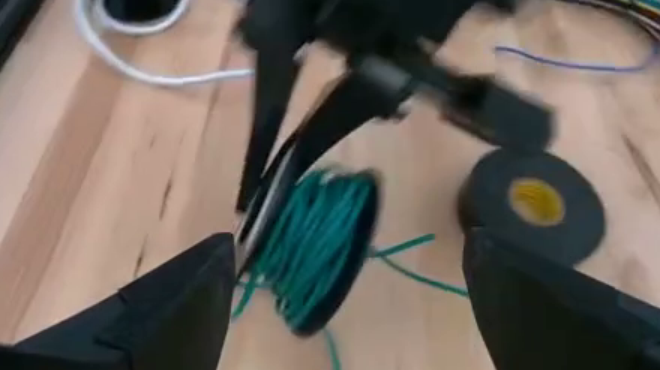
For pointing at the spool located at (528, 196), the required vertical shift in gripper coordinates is down.
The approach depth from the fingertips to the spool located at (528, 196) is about 15.3cm.
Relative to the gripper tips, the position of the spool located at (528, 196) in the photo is higher.
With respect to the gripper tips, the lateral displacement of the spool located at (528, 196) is 11.3cm to the right.
